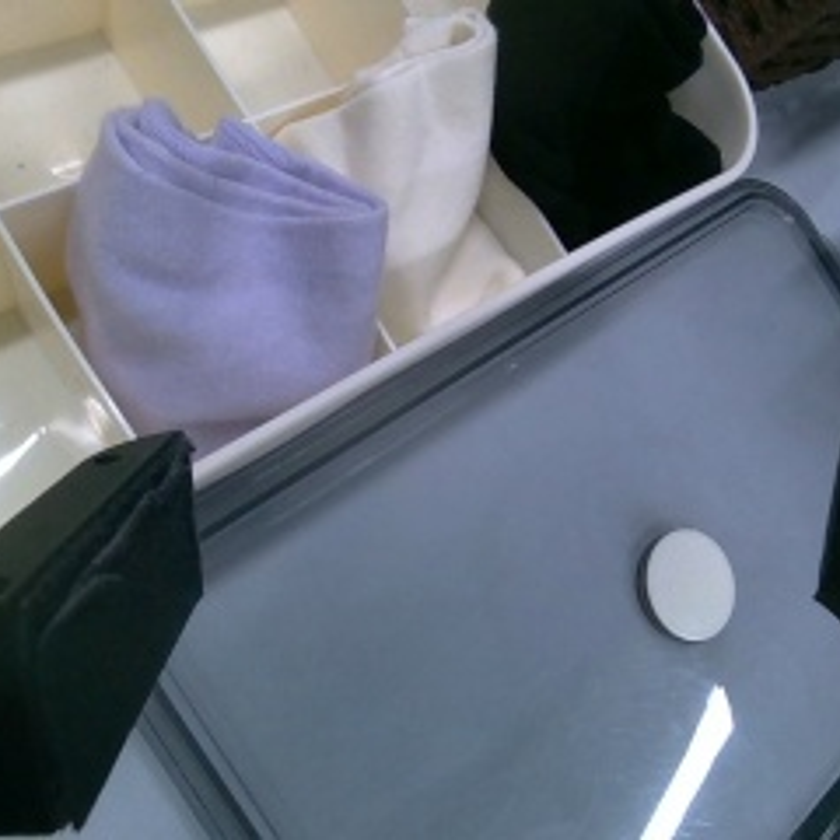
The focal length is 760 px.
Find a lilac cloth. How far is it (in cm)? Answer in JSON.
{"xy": [229, 236], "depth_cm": 15.1}
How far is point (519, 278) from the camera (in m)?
0.202
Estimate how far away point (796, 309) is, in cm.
29.9
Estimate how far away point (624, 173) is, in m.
0.204
